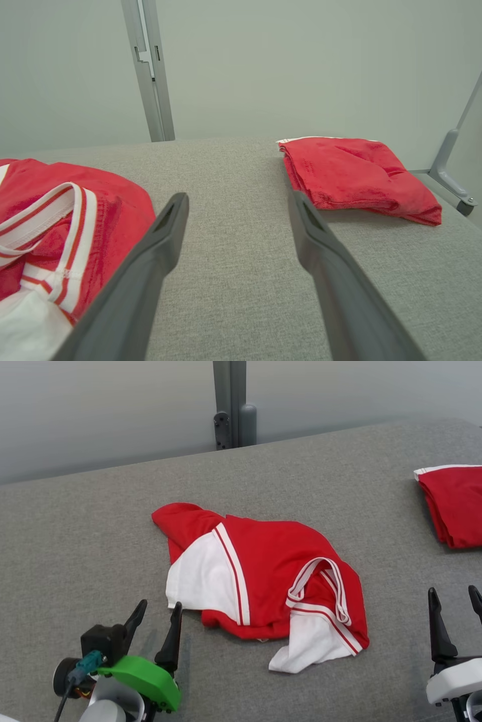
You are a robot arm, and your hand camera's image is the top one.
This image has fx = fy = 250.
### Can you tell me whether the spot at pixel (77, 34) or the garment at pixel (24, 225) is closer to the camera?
garment at pixel (24, 225)

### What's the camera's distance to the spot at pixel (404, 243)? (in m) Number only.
0.253

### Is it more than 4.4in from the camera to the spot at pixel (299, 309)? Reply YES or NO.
YES

